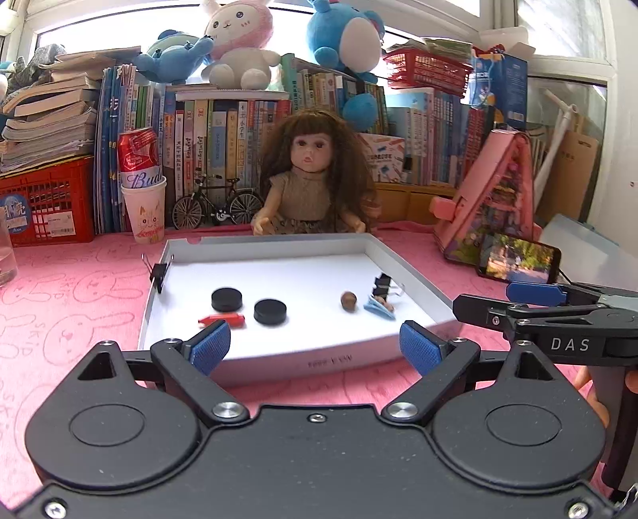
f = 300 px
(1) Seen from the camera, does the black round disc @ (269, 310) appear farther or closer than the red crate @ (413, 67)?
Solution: Closer
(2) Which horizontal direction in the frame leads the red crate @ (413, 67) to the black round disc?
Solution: Left
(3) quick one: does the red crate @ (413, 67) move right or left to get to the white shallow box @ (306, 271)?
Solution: Left
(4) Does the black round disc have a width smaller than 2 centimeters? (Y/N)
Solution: N
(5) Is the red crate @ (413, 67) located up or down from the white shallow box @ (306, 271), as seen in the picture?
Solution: Up
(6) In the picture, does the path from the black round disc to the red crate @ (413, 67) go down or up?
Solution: Up
